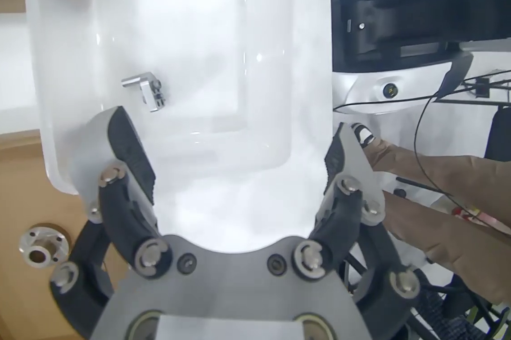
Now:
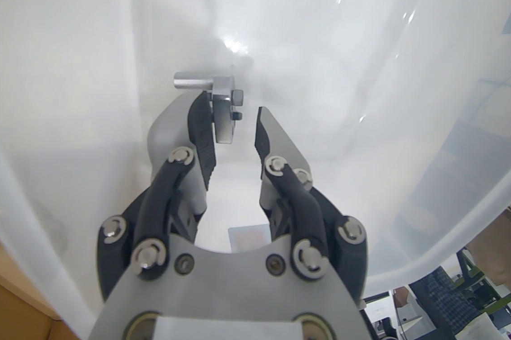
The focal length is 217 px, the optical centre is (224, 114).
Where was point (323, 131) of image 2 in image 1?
[225, 117]
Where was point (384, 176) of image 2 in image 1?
[294, 160]
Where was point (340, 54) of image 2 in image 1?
[219, 65]
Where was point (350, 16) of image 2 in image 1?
[217, 45]
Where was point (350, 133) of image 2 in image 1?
[246, 118]
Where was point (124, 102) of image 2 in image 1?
[95, 94]
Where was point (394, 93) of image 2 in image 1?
[267, 89]
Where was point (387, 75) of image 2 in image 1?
[256, 77]
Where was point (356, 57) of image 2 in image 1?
[230, 67]
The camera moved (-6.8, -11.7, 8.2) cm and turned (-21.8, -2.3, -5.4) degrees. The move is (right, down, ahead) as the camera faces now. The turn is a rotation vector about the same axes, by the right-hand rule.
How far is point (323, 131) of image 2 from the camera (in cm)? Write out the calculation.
Match in image 1: (225, 117)
Lens distortion: small
Corrected for the turn = (225, 117) rotated by (21.8, 2.3, 5.4) degrees = (238, 31)
Disparity in y = 31 - 131 = -100 px
Pixels from centre = 31 - 114 = -83 px
Depth = (focal length * move down - pixels from centre * move ahead) / disparity = (217 * (-11.7) - (-83) * 8.2) / (-100) = (-2538.9 - (-680.6)) / (-100) = -1858.3 / (-100) = 18.6 cm
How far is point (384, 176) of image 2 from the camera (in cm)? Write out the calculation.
Match in image 1: (294, 160)
Lens distortion: small
Corrected for the turn = (294, 160) rotated by (21.8, 2.3, 5.4) degrees = (302, 83)
Disparity in y = 83 - 176 = -93 px
Pixels from centre = 83 - 114 = -31 px
Depth = (focal length * move down - pixels from centre * move ahead) / disparity = (217 * (-11.7) - (-31) * 8.2) / (-93) = (-2538.9 - (-254.2)) / (-93) = -2284.7 / (-93) = 24.6 cm
